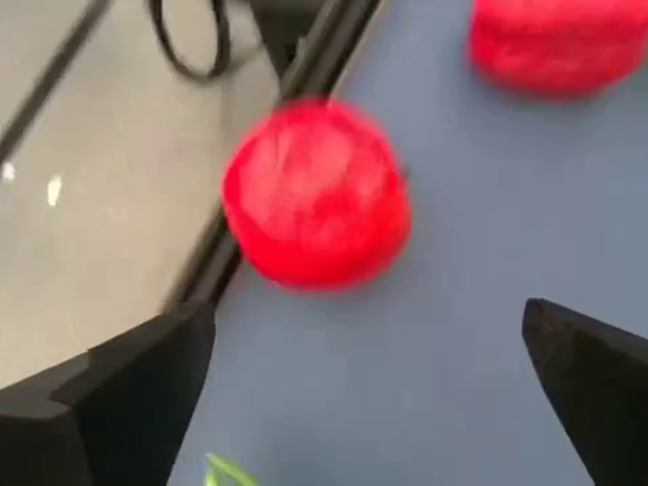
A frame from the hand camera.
Q: Find the depth of the apple seen at [315, 193]. In mm, please. No need to be exact. Tell me briefly.
A: 160 millimetres, roughly.
Q: Report the depth value at pixel [37, 211]. In mm, please. No need to be exact. Tell me briefly.
A: Estimated at 1251 millimetres.
Q: How far is pixel [24, 235] from me, looking through this camera? In mm, please. No need to be exact. Tell me briefly.
A: It's roughly 1236 millimetres from the lens.
Q: At what distance from the camera does pixel [269, 389] appear? In mm, please. No need to be exact. Tell me briefly.
A: Pixel [269, 389] sits about 212 millimetres away.
Q: Is pixel [96, 41] more than 1100 millimetres from where the picture was taken? Write 1 for yes and 0 for no.
A: 1
Q: Quick one: depth of pixel [31, 220]? In mm, please. No need to be exact. Tell me briefly.
A: 1246 millimetres, roughly.
Q: Which one is closer to the lens, pixel [348, 168] or pixel [321, 447], in this image? Tell me briefly.
A: Pretty sure it's pixel [348, 168].
Q: What's the distance between the apple seen at [315, 193] and pixel [321, 447]? In mm, please. No need to be exact. Tell me briefly.
A: Close to 121 millimetres.
